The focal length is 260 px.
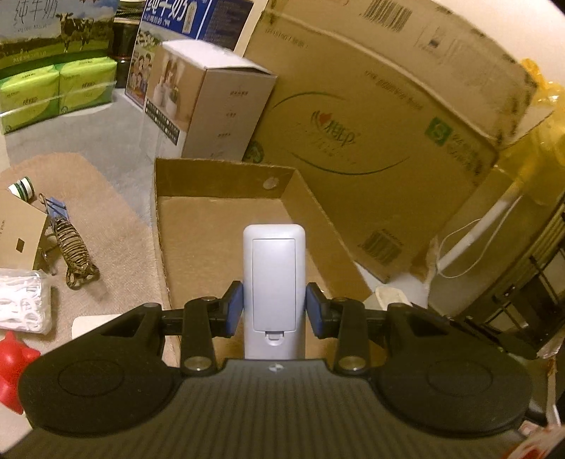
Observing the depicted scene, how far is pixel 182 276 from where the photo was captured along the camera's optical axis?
27.2cm

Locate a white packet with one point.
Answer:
(20, 303)

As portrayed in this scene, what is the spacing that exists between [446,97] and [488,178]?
0.581 meters

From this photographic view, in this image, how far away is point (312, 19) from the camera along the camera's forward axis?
0.926ft

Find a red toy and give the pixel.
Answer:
[11,368]

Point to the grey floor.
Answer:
(89, 137)

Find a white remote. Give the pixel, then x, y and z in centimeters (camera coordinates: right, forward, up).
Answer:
[273, 279], at (-0.1, 13.8, -3.0)

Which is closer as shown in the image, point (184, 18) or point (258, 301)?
point (258, 301)

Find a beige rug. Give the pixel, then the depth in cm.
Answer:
(116,225), 27.7 cm

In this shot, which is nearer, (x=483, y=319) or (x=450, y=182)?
(x=450, y=182)

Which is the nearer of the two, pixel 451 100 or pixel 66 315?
pixel 66 315

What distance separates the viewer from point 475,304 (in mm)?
686

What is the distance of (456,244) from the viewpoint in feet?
2.392

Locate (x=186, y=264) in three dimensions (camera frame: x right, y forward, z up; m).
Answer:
(-0.101, 0.285, -0.046)

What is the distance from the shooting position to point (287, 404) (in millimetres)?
47

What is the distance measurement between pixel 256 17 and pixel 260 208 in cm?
33.7

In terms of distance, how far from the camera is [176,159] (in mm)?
301

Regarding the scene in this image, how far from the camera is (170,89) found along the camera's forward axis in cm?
29.2

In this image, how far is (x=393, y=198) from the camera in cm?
33.3

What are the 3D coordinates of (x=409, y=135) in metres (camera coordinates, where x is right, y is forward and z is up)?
(0.167, 0.286, 0.111)

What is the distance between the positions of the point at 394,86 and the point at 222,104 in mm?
219

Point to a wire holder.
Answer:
(76, 250)

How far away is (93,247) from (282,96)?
325mm
